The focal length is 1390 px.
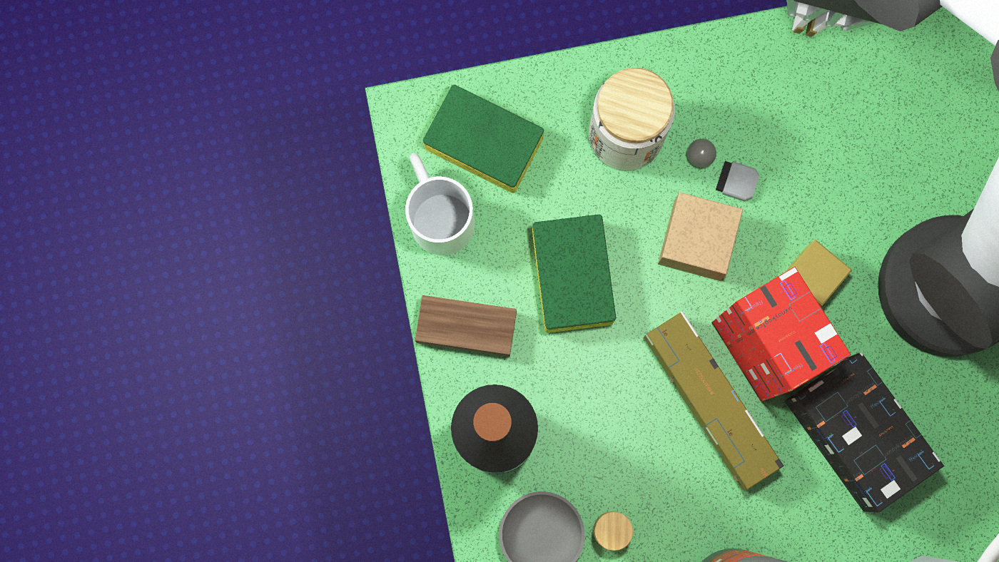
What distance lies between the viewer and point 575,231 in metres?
1.39

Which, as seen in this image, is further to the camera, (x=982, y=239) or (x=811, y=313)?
(x=811, y=313)

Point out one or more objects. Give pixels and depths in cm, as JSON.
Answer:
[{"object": "sponge", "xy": [574, 273], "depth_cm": 138.1}, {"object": "box", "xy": [864, 433], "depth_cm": 133.0}]

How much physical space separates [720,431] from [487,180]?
13.66 inches

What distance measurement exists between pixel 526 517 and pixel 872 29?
0.62 meters

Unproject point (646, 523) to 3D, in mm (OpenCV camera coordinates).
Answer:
(146, 241, 1382)

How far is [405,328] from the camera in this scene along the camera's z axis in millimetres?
2262

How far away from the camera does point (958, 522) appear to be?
1.38 meters

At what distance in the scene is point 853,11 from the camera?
1.16 m

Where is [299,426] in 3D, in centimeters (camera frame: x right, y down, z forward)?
(-32.2, 23.5, 224.0)

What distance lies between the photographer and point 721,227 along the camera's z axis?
137.8 centimetres

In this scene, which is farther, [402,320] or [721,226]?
[402,320]

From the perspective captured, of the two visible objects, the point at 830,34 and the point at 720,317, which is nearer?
the point at 720,317

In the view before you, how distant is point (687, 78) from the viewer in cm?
144.9

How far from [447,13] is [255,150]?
395mm

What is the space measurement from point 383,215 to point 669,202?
93.5 cm

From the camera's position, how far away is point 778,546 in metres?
1.38

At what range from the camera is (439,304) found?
54.74 inches
